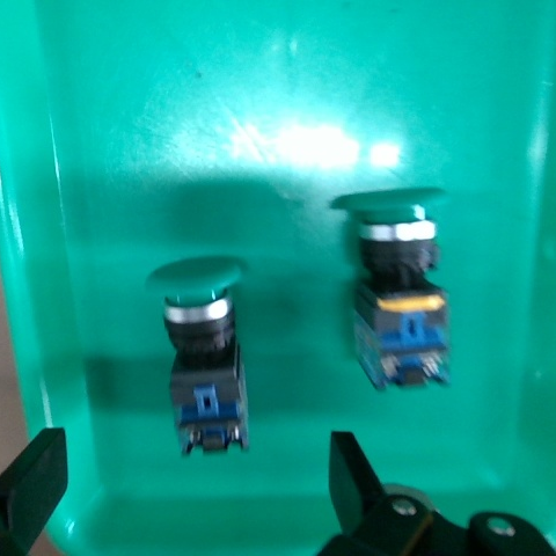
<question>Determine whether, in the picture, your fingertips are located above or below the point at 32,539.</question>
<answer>Above.</answer>
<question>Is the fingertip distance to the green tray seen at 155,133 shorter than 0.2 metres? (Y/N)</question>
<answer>Y.</answer>
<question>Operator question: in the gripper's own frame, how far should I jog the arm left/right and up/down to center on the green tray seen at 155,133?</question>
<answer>0.022 metres to the left and 0.119 metres up.</answer>
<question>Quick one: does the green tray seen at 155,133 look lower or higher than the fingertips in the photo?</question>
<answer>Higher.</answer>
